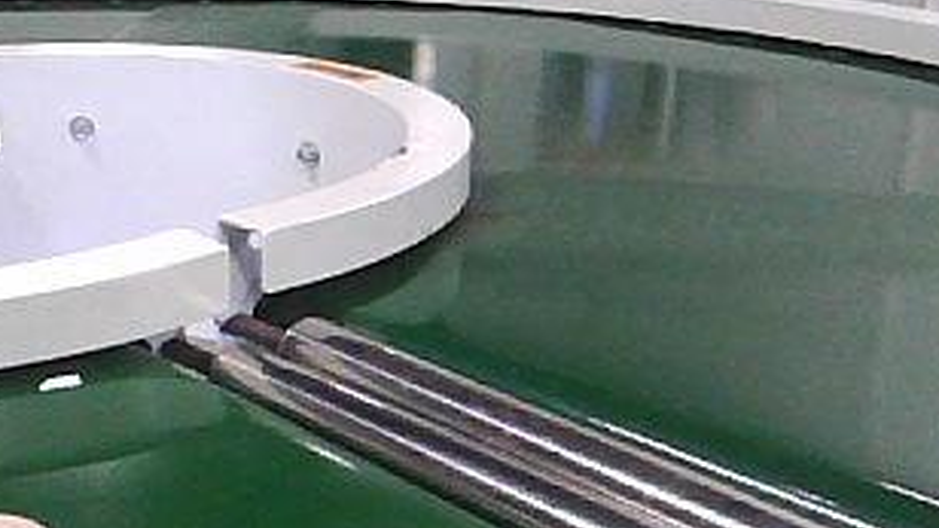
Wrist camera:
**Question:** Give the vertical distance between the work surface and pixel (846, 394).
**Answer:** 0 in

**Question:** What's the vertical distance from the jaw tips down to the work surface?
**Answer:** 7 in

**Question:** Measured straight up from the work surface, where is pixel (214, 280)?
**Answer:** 1 in

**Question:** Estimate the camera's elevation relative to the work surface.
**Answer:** 10 in

